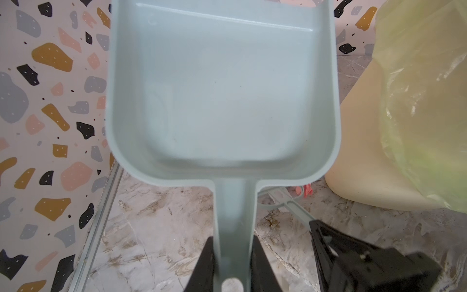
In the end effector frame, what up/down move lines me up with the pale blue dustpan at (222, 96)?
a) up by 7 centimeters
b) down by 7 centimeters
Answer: a
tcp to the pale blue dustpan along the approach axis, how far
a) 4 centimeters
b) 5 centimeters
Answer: b
